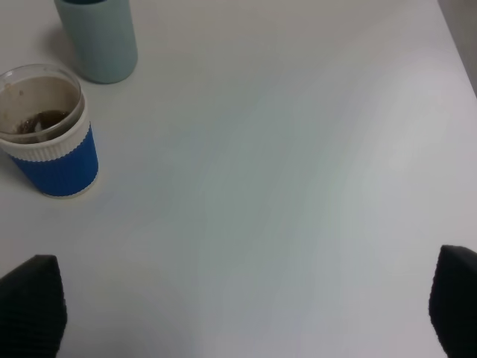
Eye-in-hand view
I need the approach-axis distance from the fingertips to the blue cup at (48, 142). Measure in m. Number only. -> 0.204
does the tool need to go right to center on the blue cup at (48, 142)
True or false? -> False
